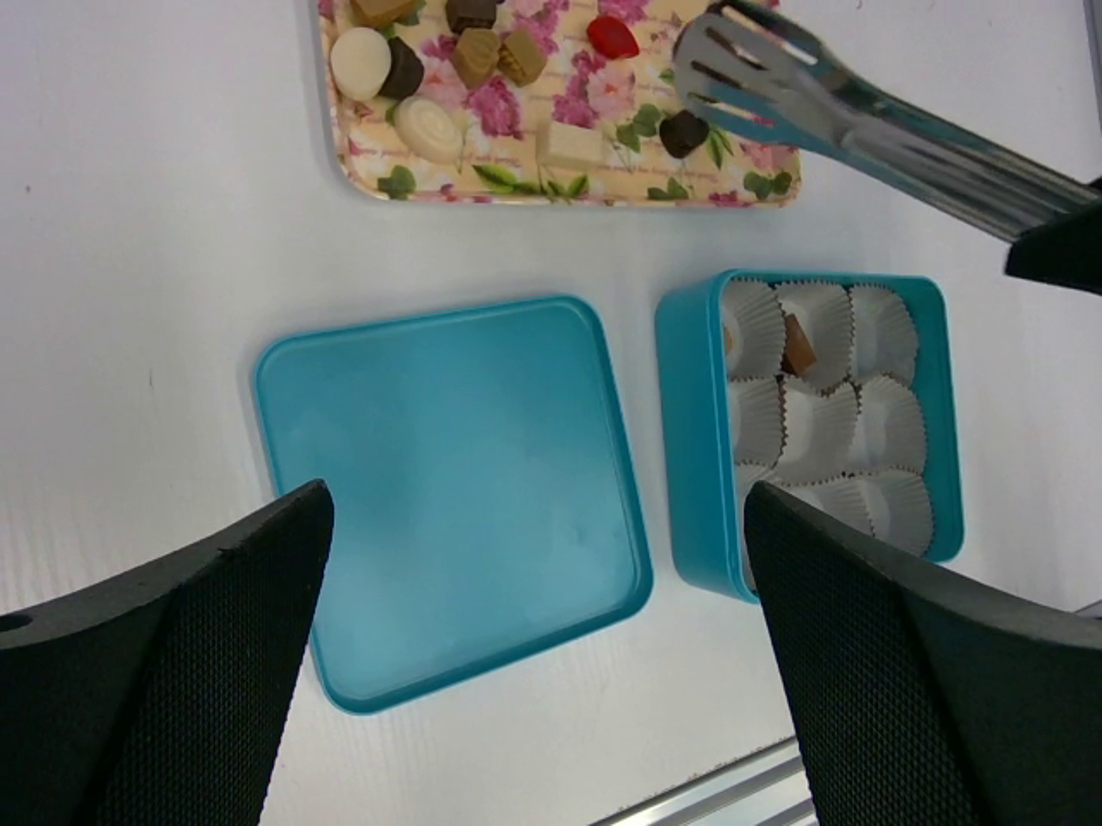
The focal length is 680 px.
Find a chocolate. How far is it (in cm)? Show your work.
Position in the image: (407, 69)
Edges: (399, 98), (407, 47)
Apparent size = √((407 − 399)² + (98 − 47)²) = 52 px
Actual size ≈ 2.5 cm
Distance = focal length × actual size / apparent size = 680 × 2.5 / 52 = 32.7 cm
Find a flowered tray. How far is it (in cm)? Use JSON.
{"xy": [622, 98], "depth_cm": 40.3}
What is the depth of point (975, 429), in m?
0.522
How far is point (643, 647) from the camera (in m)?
0.395
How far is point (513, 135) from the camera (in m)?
0.374
